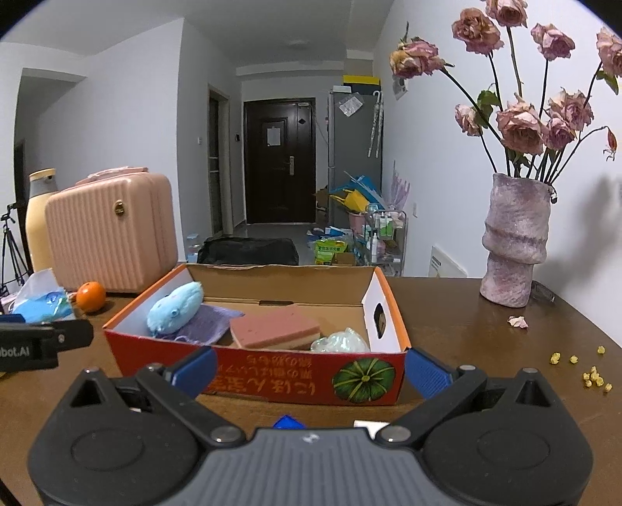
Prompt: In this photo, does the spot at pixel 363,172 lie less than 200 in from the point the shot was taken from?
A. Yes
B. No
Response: A. Yes

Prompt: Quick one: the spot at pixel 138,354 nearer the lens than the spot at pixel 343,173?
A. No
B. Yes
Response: B. Yes

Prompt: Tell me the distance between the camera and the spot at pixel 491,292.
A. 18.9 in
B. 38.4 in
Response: A. 18.9 in

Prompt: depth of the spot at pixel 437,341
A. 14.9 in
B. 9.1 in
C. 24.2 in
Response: A. 14.9 in

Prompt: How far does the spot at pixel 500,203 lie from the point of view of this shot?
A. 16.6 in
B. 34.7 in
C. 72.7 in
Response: A. 16.6 in

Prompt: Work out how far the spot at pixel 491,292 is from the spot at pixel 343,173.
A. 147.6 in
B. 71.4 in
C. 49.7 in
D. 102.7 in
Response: D. 102.7 in

